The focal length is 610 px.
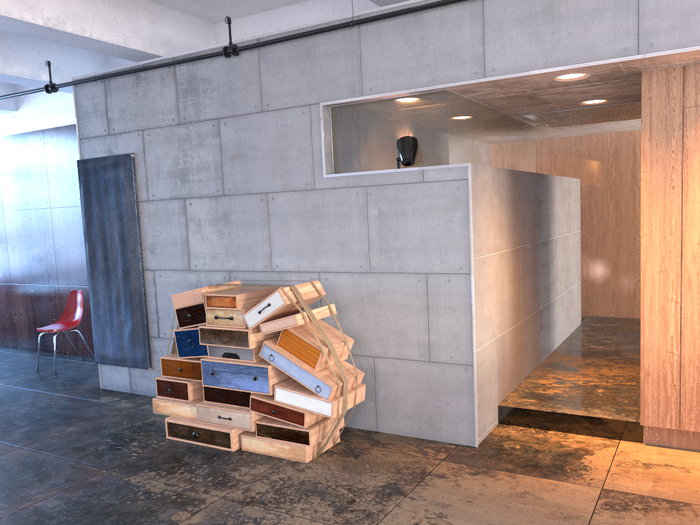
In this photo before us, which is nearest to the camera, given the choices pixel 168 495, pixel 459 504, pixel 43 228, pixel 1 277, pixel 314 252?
pixel 459 504

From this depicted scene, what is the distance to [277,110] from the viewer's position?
517 centimetres

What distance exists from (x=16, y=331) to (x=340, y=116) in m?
6.99

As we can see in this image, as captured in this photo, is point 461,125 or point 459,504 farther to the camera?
point 461,125

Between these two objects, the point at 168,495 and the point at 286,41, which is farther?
the point at 286,41

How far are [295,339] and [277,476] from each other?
972mm

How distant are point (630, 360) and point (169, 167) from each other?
5.06 metres

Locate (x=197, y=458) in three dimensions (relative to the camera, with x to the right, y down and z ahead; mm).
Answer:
(-1369, 1402, 4647)

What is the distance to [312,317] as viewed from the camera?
14.7 feet

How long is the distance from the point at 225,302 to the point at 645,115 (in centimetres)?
335

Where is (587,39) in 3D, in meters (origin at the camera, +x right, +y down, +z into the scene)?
(1.37, -1.53, 3.93)

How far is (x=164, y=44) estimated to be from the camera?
609 cm

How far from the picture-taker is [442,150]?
461 cm

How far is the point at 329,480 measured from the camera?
415cm

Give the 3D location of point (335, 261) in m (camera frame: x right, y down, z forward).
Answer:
(-0.34, -0.12, 5.06)

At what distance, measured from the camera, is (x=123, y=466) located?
4.55 m

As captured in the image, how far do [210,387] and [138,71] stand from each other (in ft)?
10.2

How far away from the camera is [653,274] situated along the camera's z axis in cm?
434

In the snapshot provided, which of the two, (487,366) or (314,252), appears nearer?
(487,366)

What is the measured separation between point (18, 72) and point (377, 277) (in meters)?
4.86

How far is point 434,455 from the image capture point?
450cm

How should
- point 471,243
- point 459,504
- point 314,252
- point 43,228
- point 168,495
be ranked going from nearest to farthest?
point 459,504, point 168,495, point 471,243, point 314,252, point 43,228

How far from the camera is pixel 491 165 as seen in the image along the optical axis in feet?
18.0
